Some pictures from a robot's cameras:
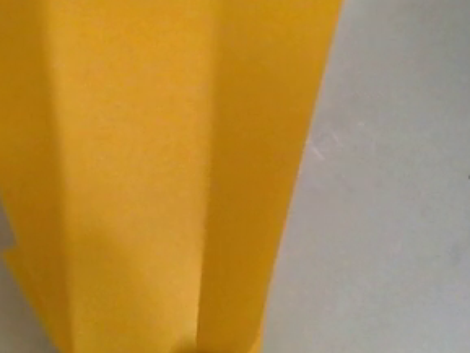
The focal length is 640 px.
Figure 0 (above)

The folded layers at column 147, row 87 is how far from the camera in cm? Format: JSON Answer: {"answer_cm": 7.3}
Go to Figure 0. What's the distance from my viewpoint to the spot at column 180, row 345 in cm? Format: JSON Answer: {"answer_cm": 8.5}
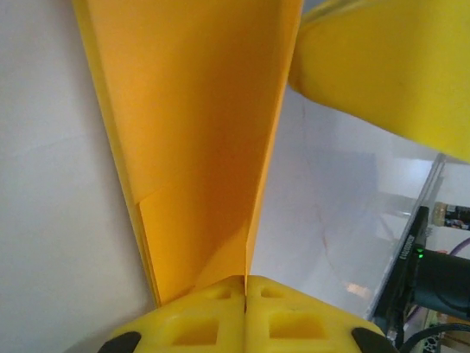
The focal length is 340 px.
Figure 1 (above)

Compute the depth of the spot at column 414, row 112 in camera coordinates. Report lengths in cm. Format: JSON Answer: {"answer_cm": 6.0}
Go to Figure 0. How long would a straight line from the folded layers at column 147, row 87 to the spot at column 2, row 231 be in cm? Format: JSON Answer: {"answer_cm": 2.7}
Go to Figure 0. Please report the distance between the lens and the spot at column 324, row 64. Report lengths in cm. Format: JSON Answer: {"answer_cm": 9.0}
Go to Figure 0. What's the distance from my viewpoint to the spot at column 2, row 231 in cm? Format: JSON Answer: {"answer_cm": 7.9}
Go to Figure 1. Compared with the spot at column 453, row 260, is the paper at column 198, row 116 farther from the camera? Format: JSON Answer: {"answer": false}
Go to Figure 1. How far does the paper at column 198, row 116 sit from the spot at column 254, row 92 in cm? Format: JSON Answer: {"answer_cm": 1.5}
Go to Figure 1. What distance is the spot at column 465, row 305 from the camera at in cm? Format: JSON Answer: {"answer_cm": 32.9}
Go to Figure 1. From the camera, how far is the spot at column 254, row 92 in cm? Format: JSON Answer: {"answer_cm": 8.0}
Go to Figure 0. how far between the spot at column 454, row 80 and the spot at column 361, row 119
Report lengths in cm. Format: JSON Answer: {"answer_cm": 1.7}
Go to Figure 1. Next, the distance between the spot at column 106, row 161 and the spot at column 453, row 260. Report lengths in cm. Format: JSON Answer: {"answer_cm": 39.5}
